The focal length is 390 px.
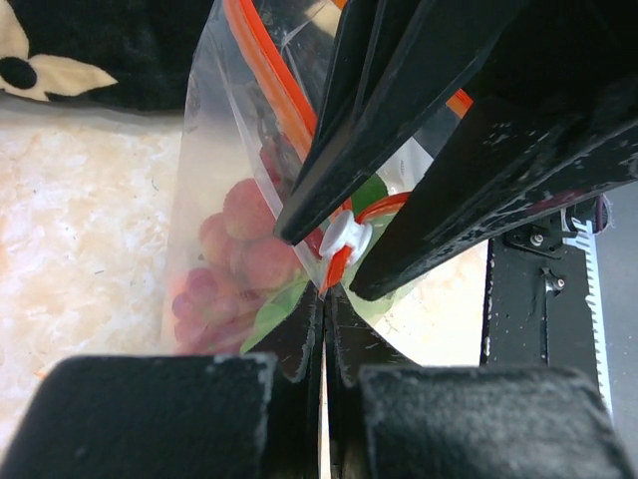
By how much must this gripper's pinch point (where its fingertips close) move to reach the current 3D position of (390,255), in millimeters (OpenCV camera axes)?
(17, -15, -41)

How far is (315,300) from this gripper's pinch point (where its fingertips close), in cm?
2.9

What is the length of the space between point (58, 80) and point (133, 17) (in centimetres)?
10.1

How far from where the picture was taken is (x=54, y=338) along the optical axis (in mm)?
312

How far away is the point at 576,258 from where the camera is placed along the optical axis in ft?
1.452

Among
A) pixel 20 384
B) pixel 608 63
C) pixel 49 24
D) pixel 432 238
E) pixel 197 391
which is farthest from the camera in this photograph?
pixel 49 24

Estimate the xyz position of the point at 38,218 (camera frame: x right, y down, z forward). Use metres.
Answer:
(-0.265, -0.020, 0.357)

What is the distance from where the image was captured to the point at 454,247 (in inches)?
3.99

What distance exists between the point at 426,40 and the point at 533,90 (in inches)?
1.36

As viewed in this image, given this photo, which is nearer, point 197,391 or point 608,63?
point 197,391

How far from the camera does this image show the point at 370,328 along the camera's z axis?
0.319 feet

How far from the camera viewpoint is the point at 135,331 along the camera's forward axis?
0.326 metres

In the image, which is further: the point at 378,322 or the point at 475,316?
the point at 475,316

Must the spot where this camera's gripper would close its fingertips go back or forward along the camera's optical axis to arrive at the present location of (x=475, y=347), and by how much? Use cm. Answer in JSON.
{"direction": "forward", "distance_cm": 22.5}

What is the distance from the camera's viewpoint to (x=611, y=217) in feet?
1.599

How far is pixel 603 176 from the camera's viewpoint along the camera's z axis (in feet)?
0.286

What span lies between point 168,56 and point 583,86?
38.6cm

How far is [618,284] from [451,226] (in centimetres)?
45.9

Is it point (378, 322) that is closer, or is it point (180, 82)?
point (378, 322)

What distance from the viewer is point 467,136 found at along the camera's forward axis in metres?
0.106

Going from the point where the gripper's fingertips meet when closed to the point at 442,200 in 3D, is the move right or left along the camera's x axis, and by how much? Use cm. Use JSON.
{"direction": "right", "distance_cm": 3.0}

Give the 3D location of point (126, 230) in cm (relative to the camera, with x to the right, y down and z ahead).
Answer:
(-18.8, -1.0, 36.7)

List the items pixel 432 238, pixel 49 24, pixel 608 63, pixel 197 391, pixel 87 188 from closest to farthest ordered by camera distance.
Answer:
1. pixel 197 391
2. pixel 608 63
3. pixel 432 238
4. pixel 49 24
5. pixel 87 188

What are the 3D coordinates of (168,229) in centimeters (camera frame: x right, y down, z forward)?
(-15.0, -1.1, 37.6)

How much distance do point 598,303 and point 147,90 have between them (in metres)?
0.525

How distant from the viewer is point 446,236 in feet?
0.321

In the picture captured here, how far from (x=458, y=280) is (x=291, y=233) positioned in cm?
33.5
